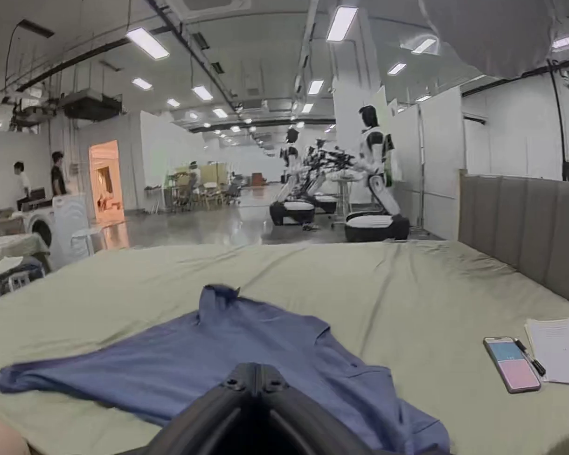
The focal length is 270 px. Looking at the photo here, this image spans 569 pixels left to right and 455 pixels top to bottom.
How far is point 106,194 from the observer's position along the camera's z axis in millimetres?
7186

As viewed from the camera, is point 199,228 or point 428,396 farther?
point 199,228

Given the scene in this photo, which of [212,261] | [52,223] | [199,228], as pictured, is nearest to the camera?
[212,261]

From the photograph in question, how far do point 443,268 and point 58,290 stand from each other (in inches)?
55.30

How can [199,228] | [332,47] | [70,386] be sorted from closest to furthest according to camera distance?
1. [70,386]
2. [199,228]
3. [332,47]

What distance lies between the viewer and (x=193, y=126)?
8.562 metres

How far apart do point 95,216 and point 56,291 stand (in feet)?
26.162

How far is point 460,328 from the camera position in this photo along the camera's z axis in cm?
49.1

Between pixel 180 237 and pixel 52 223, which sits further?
pixel 180 237

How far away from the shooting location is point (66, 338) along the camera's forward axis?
43.1 centimetres

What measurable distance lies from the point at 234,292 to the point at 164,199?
7.408 meters

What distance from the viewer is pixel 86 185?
22.076ft

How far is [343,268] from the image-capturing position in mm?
912

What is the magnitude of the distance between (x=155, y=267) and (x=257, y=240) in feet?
8.409

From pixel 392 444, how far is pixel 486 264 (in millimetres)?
957

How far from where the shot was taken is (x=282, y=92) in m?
8.637

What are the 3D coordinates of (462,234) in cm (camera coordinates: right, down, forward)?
(93.4, 1.4, 120.2)

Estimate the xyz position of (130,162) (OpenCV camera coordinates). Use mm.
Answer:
(-4427, -2029, 6775)

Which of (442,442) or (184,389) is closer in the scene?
(442,442)

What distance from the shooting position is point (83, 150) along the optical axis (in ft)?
21.421

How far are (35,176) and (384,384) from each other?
8565 mm

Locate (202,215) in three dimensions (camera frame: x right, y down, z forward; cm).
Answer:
(-192.5, -30.1, 604.9)

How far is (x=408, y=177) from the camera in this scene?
383.0 cm
